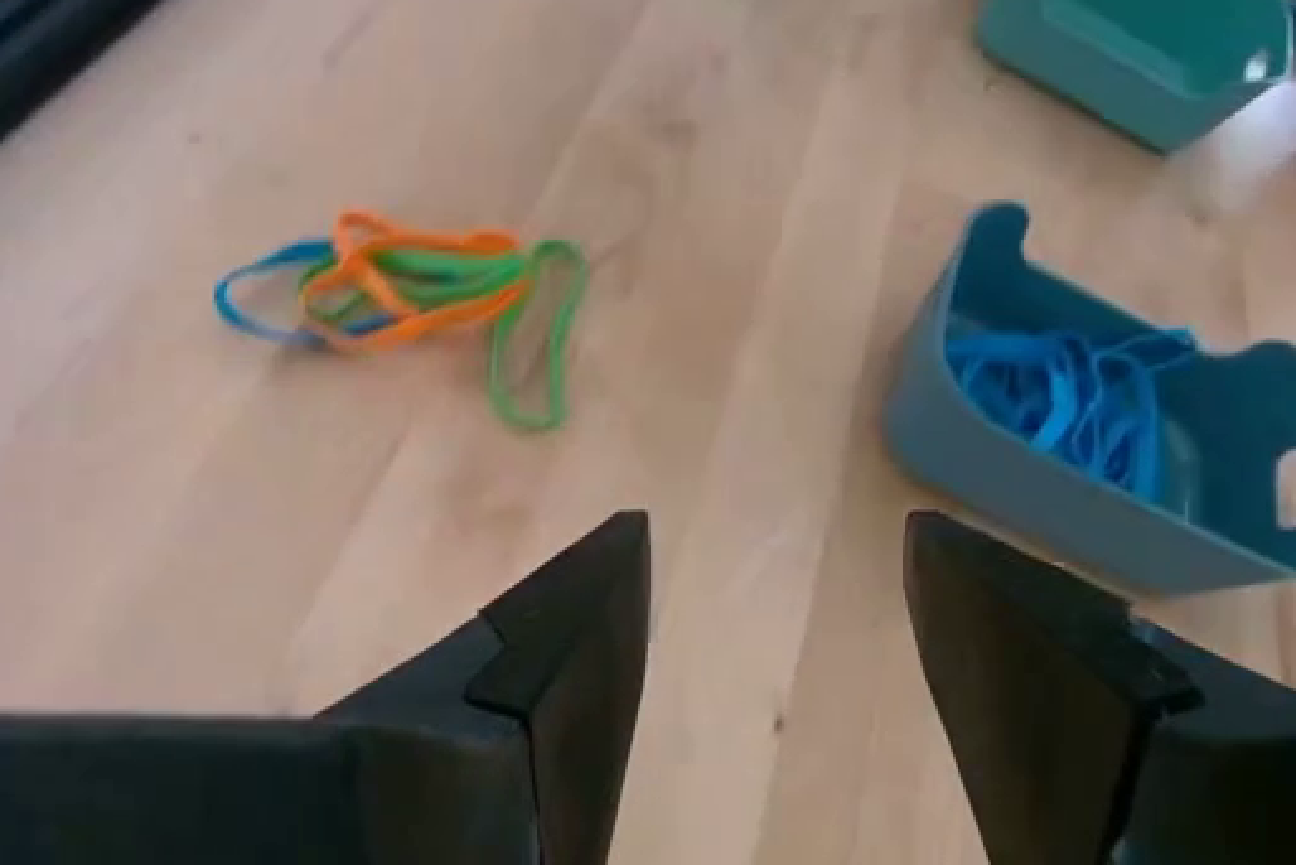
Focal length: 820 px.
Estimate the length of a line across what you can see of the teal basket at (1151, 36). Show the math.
Physical size ≈ 15.2 cm
Edges: (989, 54), (1292, 54)
Size in the image = 1292 − 989 = 303 px
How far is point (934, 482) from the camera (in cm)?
29.0
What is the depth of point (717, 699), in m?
0.246
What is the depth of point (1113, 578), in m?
0.301
